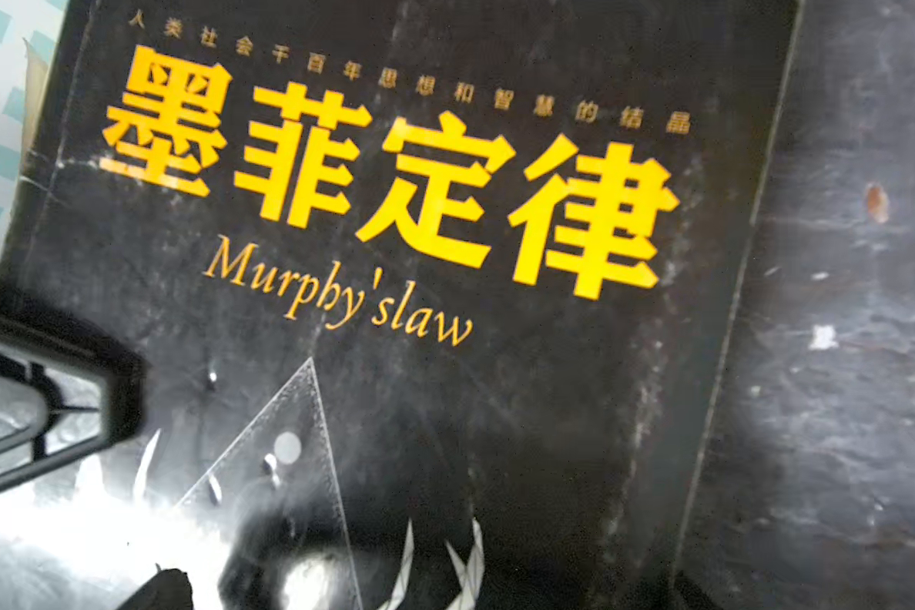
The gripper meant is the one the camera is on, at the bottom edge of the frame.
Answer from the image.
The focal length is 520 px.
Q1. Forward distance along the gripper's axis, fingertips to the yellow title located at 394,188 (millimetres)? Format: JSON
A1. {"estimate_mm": 46}

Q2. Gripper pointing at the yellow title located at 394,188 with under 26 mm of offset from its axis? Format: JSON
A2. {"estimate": false}

